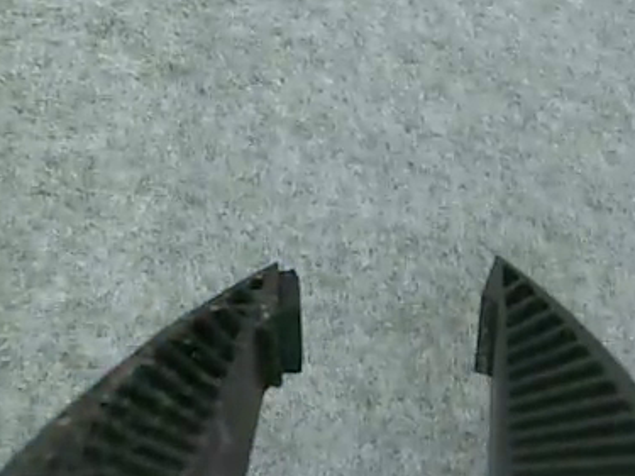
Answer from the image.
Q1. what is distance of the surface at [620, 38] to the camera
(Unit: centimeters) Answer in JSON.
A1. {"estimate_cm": 35.7}

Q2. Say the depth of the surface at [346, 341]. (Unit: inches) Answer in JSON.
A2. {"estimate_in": 10.9}

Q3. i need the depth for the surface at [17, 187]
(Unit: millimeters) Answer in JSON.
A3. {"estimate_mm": 262}

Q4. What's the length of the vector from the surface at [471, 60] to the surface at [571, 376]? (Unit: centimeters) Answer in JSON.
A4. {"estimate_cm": 24.9}

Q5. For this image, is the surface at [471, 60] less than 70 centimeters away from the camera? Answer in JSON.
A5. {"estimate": true}

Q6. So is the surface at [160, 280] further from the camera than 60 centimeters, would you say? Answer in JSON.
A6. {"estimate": false}

